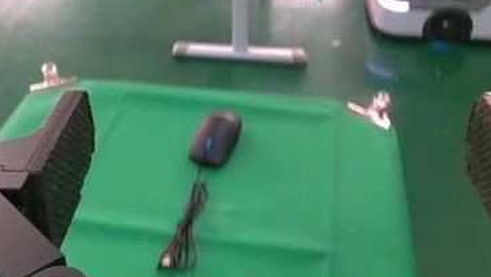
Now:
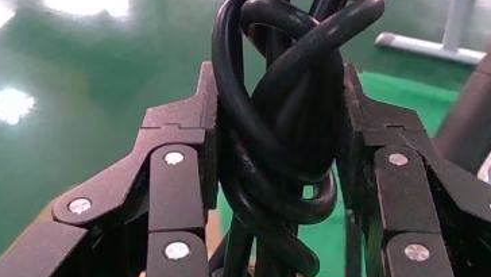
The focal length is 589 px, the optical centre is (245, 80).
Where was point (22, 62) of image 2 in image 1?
out of view
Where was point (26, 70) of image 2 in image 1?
out of view
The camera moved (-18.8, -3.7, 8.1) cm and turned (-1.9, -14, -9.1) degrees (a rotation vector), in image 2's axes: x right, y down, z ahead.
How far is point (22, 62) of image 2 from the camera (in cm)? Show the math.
Same point in image 1: out of view, so can't triangulate
Depth by eye ≈ 217.9 cm
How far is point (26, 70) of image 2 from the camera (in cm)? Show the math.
Same point in image 1: out of view, so can't triangulate
Depth by eye ≈ 213.7 cm
